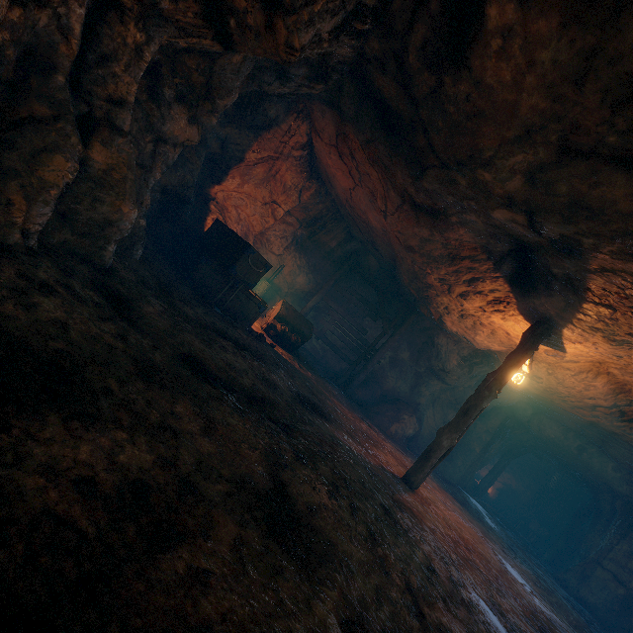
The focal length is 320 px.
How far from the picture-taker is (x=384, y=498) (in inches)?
168

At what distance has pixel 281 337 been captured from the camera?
10.3 metres

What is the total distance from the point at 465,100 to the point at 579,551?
2272cm

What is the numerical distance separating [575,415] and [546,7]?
1145 cm

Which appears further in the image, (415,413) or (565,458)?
(565,458)

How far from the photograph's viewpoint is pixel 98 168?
3.65 m

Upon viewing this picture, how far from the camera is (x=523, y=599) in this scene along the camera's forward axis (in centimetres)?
573

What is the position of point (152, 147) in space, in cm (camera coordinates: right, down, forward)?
(-278, -286, 538)

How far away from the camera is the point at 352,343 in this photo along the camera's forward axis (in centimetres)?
1312

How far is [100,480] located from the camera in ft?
5.25

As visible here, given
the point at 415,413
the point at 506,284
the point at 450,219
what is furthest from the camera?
the point at 415,413

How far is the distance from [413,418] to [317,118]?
1069 centimetres

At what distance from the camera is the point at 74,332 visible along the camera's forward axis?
95.3 inches

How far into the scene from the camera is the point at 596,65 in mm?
2758

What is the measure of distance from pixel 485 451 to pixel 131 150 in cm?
1799

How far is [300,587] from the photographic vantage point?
75.2 inches

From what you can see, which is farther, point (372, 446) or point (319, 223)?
point (319, 223)

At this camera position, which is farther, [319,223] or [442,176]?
[319,223]

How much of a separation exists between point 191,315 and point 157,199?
4.12 meters

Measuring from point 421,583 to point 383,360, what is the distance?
38.4 feet

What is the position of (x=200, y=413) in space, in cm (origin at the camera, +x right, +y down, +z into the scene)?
(-105, 88, 287)

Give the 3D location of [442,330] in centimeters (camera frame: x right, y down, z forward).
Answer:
(511, 58, 1282)

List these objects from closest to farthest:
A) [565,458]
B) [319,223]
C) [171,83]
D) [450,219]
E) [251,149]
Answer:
1. [171,83]
2. [450,219]
3. [251,149]
4. [319,223]
5. [565,458]
